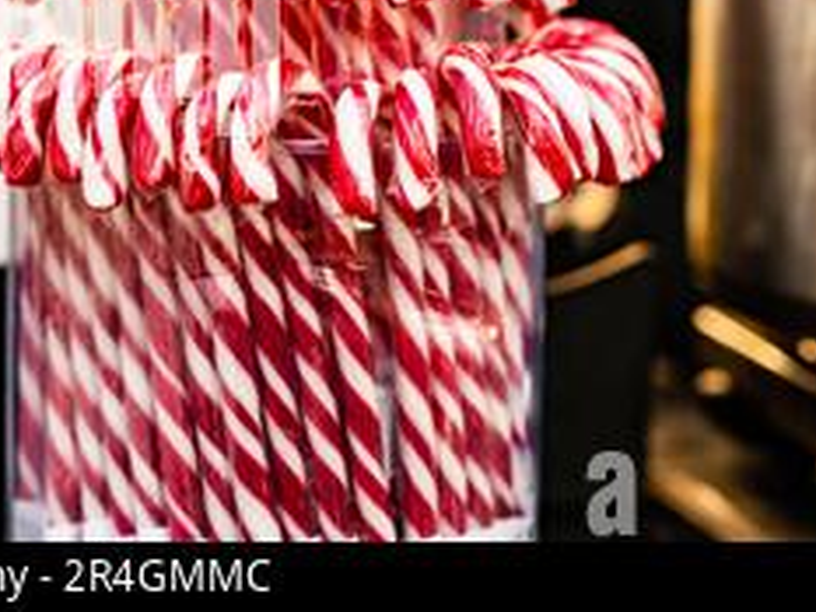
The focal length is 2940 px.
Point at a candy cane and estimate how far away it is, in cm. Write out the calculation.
Location: (267, 295)
Opposite edges: (250, 75), (292, 536)
Apparent span = √((292 - 250)² + (536 - 75)²) = 463 px
Physical span ≈ 11.8 cm
Distance from the camera = focal length · physical span / apparent span = 2940 · 11.8 / 463 = 74.9 cm
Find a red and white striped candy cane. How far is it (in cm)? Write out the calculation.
Location: (169, 326)
Opposite edges: (155, 68), (201, 536)
Apparent span = √((201 - 155)² + (536 - 68)²) = 470 px
Physical span ≈ 12.2 cm
Distance from the camera = focal length · physical span / apparent span = 2940 · 12.2 / 470 = 76.3 cm
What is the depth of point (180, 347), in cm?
75.9
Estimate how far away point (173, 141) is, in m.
0.72
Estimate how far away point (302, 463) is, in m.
0.76
